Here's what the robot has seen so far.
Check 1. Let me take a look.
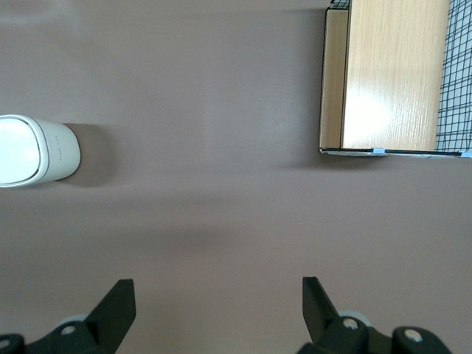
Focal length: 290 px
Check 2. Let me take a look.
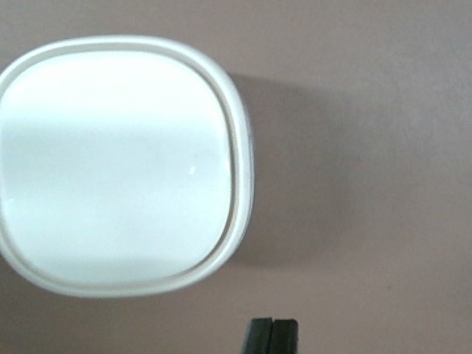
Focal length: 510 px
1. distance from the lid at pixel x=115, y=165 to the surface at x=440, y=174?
9.4 inches
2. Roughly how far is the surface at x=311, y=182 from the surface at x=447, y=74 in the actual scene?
5.1 inches
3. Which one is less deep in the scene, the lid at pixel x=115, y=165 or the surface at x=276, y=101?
The lid at pixel x=115, y=165
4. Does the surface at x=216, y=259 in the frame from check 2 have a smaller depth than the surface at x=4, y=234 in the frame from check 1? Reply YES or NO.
YES
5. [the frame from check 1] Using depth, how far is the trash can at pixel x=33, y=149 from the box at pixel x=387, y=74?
24.3 inches
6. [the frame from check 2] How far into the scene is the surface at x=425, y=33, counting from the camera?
13.8 inches
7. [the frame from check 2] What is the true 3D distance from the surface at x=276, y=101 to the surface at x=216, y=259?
5.9 inches
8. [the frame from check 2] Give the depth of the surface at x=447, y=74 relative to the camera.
13.9 inches
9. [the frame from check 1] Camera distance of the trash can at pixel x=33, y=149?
19.9 inches
